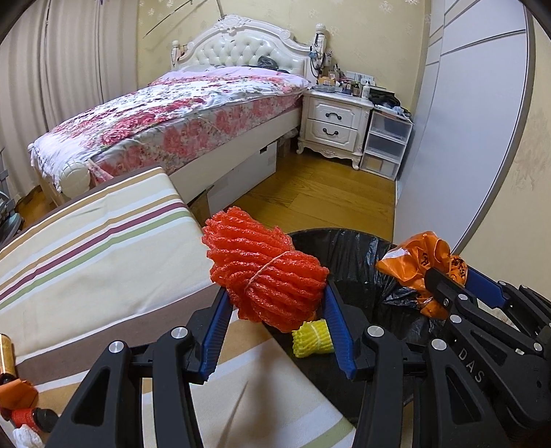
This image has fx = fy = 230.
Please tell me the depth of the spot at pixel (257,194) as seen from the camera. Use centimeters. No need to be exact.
The camera is 137 cm from the spot at pixel (257,194).

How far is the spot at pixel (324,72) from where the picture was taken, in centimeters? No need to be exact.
Somewhere near 163 cm.

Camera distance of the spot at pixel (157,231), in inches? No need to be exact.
That's 8 in.

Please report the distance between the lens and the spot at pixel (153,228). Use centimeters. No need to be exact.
Maybe 22 cm.

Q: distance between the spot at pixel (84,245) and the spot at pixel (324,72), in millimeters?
The distance is about 2099 mm.

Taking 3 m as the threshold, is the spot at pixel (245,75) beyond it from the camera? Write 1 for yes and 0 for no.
0

